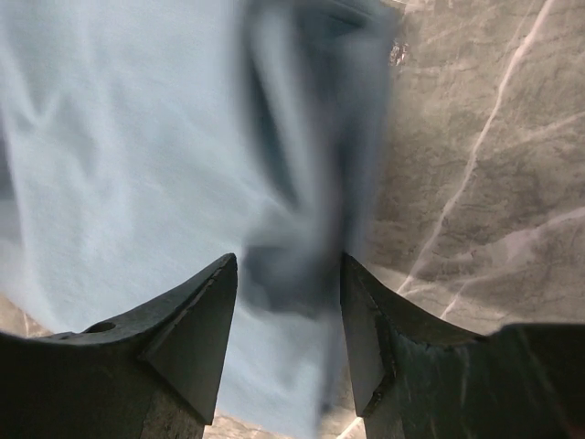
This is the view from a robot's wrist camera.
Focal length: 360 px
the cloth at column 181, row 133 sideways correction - left: 1.9 in
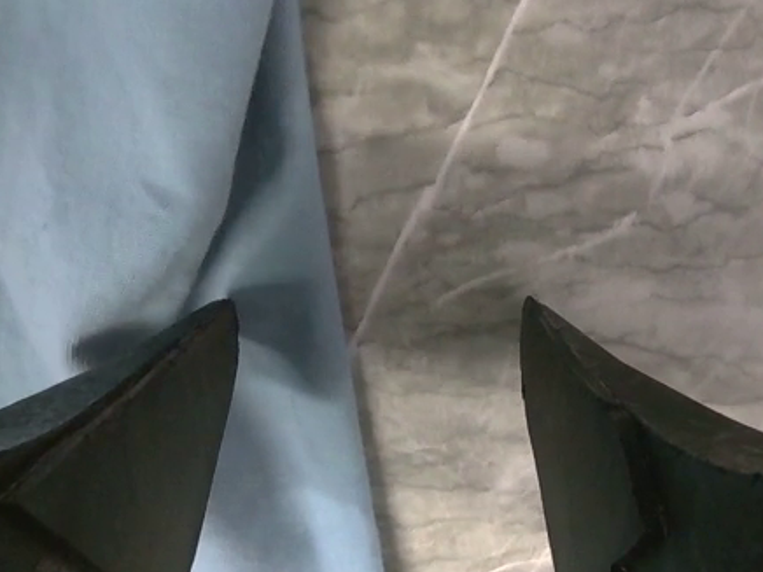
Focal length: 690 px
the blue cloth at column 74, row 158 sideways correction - left: 2.2 in
